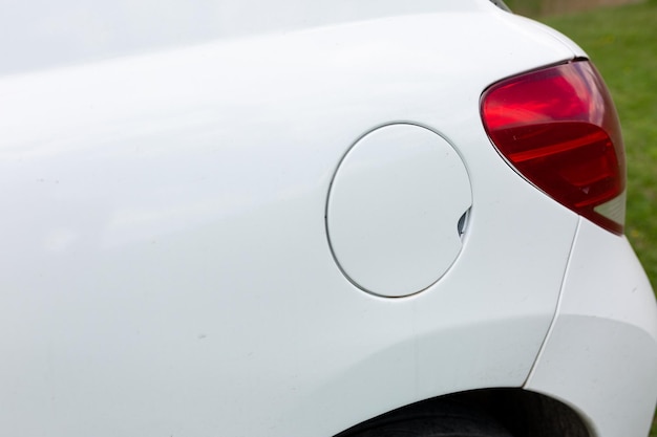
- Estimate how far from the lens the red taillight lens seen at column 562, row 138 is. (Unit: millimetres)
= 1126
